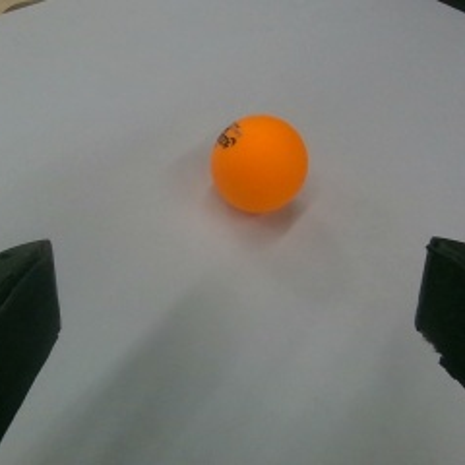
the ball distance from lens	160 mm.
the white table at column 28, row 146 distance from lens	196 mm.
straight-line distance the white table to the ball at column 258, row 163	109 mm.
the ball est. width	37 mm.
